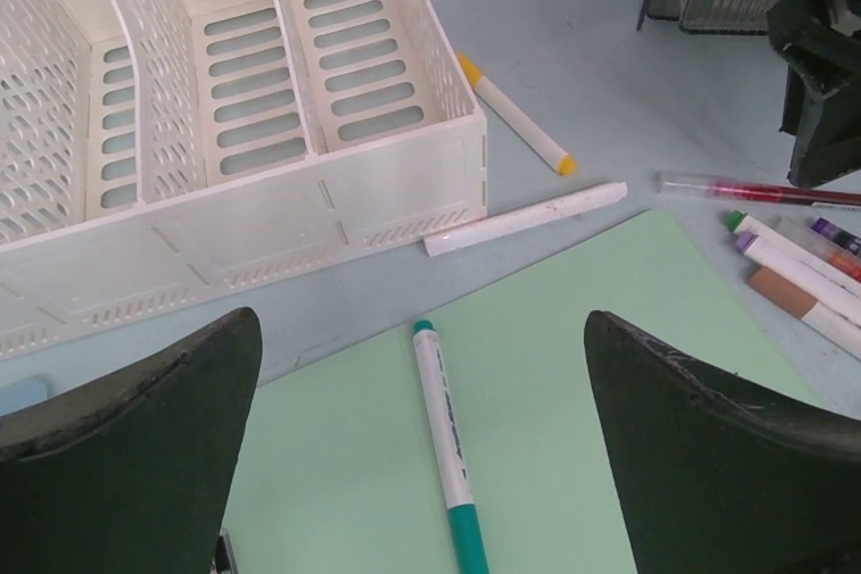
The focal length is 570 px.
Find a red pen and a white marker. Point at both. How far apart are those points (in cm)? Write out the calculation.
Red pen: pixel (681, 183), depth ≈ 33.3 cm
White marker: pixel (536, 215), depth ≈ 32.8 cm
Gap in the image plane ≈ 8.8 cm
Depth gap = 33.3 - 32.8 = 0.5 cm
Distance = √(gap in the image plane² + depth gap²) = √(8.8² + 0.5²) = 8.8 cm
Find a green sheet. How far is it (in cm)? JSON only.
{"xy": [333, 511], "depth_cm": 26.7}
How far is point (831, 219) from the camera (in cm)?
32.0
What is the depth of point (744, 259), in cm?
31.3
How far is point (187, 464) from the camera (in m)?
0.106
